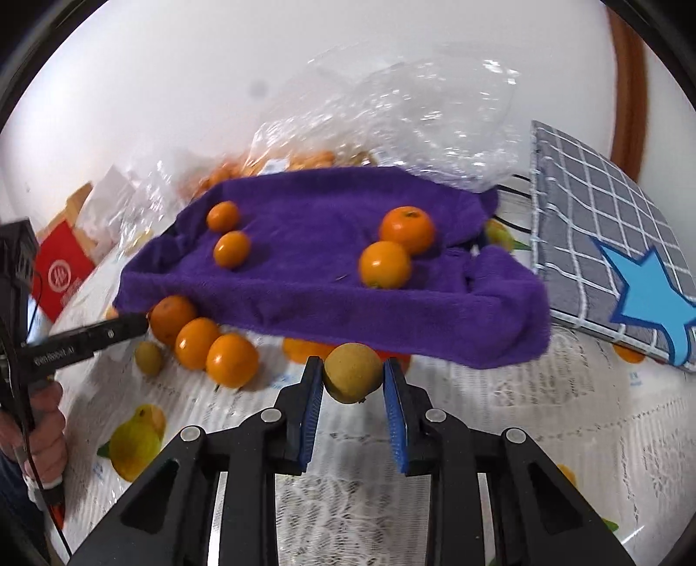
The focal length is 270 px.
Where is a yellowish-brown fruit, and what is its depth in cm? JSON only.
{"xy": [353, 372], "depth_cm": 10.3}
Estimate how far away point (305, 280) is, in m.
0.205
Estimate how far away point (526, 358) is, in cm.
13.6
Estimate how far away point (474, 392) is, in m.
0.131
